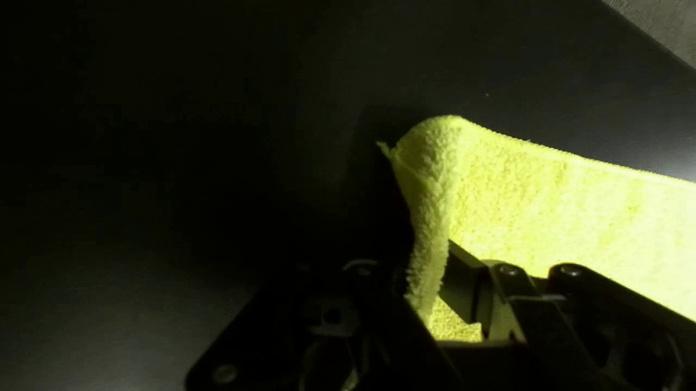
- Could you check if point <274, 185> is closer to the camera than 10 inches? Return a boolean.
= true
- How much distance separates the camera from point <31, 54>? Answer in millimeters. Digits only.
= 124
